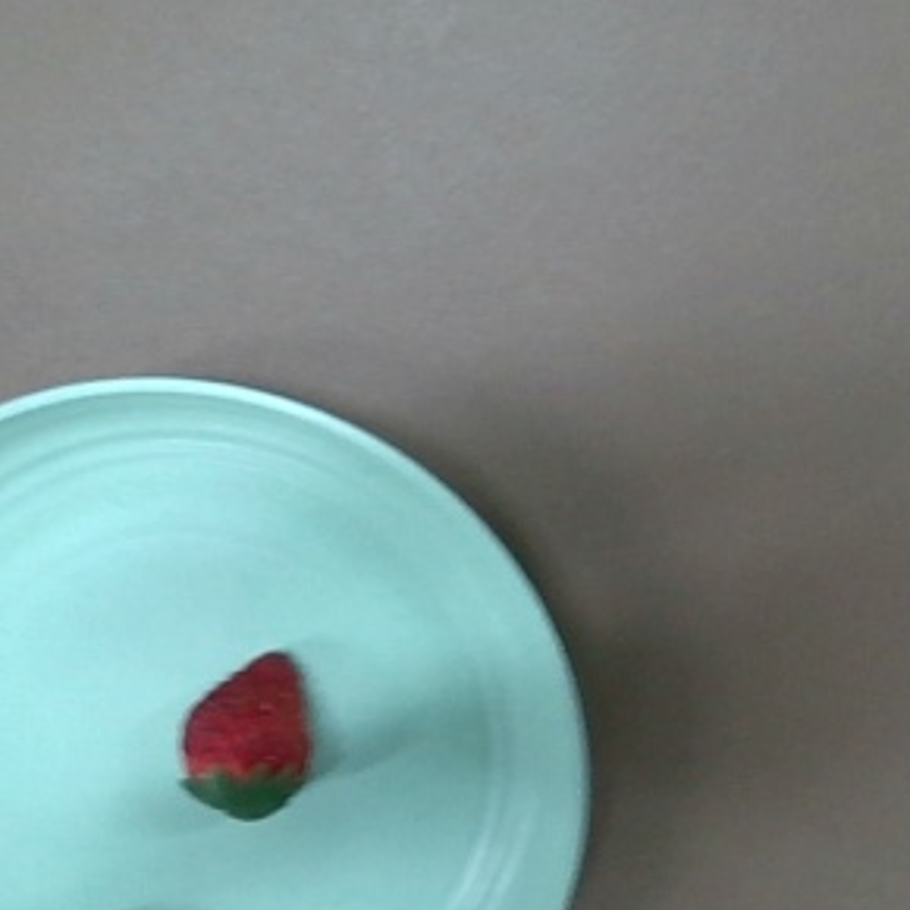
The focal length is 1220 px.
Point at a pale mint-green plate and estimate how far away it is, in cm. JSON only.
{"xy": [14, 616], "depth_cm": 30.3}
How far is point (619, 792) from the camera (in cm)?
31.3
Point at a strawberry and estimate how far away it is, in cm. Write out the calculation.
Position in the image: (246, 745)
Endpoints: (247, 666), (247, 817)
Size in pixels = 817 - 666 = 151 px
Physical size ~ 3.6 cm
Depth = focal length * physical size / size in pixels = 1220 * 3.6 / 151 = 29.1 cm
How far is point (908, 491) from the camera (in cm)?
29.4
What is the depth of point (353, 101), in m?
0.28
